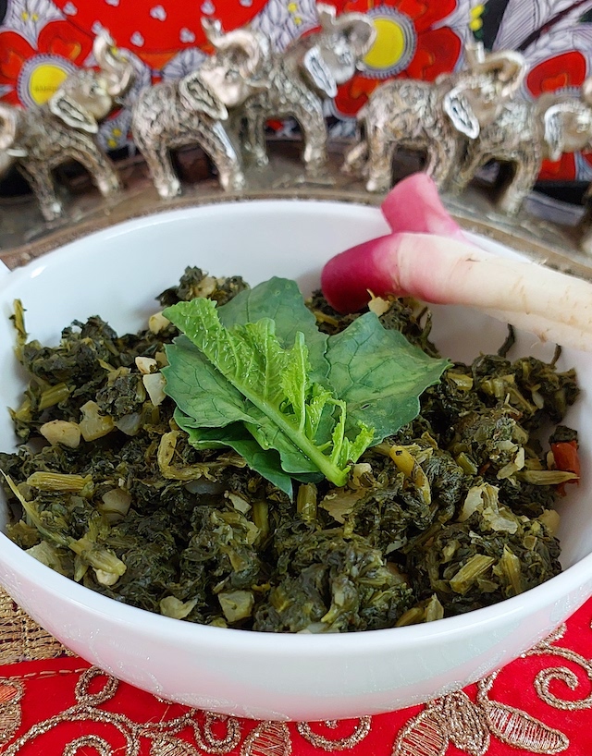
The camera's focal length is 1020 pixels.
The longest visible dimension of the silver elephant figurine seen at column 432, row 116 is 2.9 inches.
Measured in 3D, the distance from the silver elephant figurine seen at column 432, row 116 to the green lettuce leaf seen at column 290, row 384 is 6.3 inches.
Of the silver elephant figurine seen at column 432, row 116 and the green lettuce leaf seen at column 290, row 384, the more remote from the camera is the silver elephant figurine.
